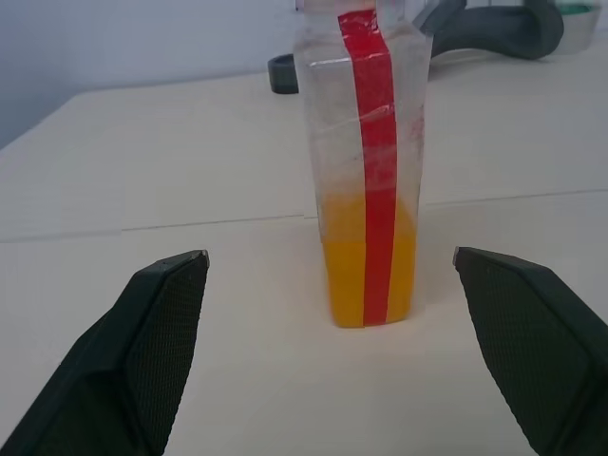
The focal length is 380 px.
Judge whether the bottle @ 367,190 lies more than 20 centimetres away from the camera. Yes or no? no
Would you say the spot at pixel 541,305 is behind the spot at pixel 407,190, depth-wise, from the camera's view? Yes or no? no
Depth to the spot at pixel 602,326, please. Round it. The spot at pixel 602,326 is at a depth of 6 centimetres.
Out of the spot at pixel 315,167 and the spot at pixel 509,394, which one is the farther away? Of the spot at pixel 315,167 and the spot at pixel 509,394, the one farther from the camera is the spot at pixel 315,167.
Camera distance of the spot at pixel 507,304? Round it. From where the picture was taken, the spot at pixel 507,304 is about 8 centimetres away.
Camera distance of the spot at pixel 185,321? Round it. The distance from the camera to the spot at pixel 185,321 is 8 centimetres.
Give the 3D distance separating the spot at pixel 315,167 and the bottle @ 367,190. Round it. Between the spot at pixel 315,167 and the bottle @ 367,190, the distance is 2 centimetres.
